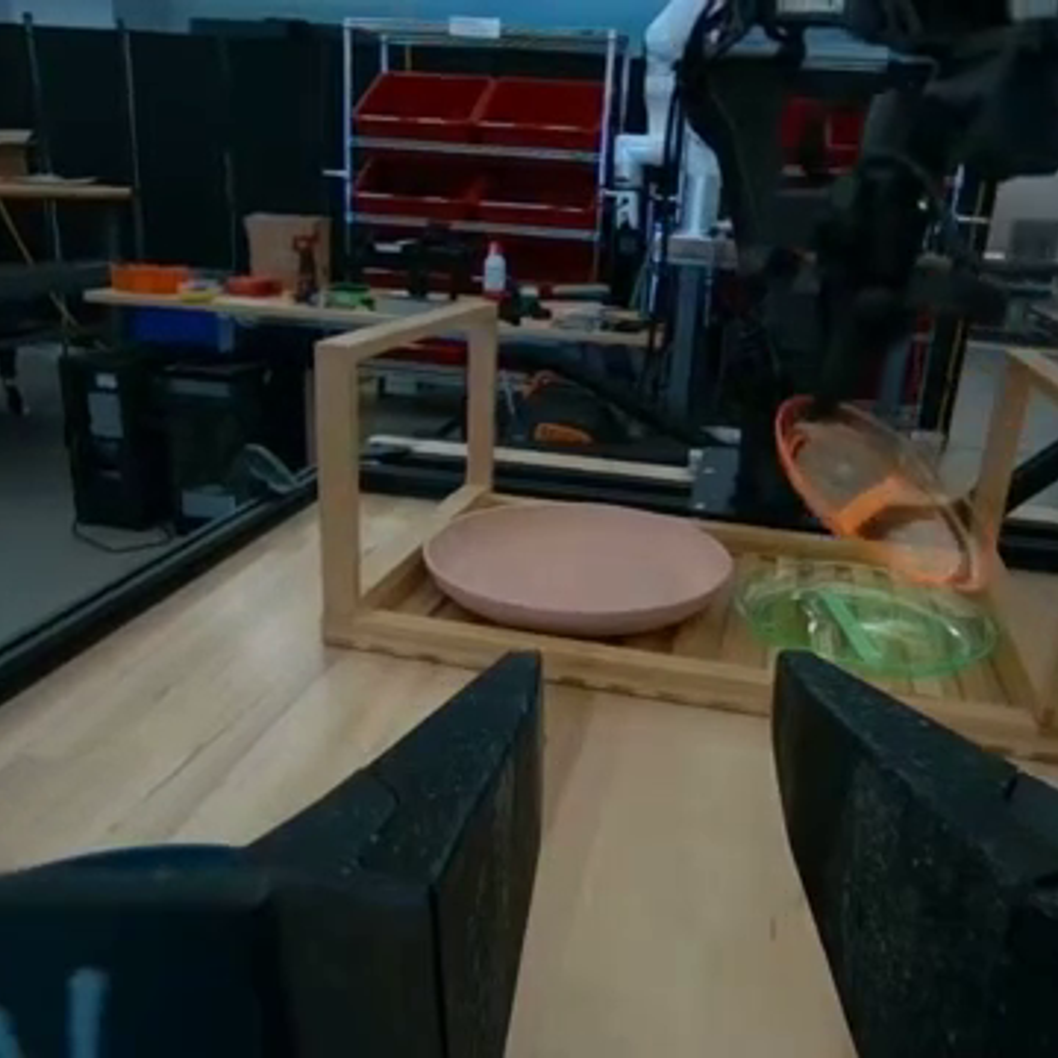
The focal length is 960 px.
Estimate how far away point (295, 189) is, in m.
3.80
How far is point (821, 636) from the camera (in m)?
0.56
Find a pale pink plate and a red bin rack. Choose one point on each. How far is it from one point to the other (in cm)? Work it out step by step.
Pale pink plate: at (592, 571), depth ≈ 63.6 cm
Red bin rack: at (415, 104), depth ≈ 336.4 cm
Gap in the image plane ≈ 168.3 cm
Depth gap = 336.4 - 63.6 = 272.8 cm
Distance = √(gap in the image plane² + depth gap²) = √(168.3² + 272.8²) = 320.5 cm
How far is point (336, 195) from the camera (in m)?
3.79
